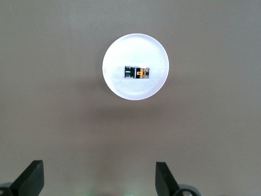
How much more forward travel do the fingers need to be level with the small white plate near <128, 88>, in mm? 407 millimetres
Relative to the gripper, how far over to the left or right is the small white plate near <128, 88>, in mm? 57 millimetres to the right
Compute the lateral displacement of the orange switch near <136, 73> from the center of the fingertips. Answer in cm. 7.6 centimetres to the right
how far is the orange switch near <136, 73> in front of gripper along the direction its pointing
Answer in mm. 367 millimetres
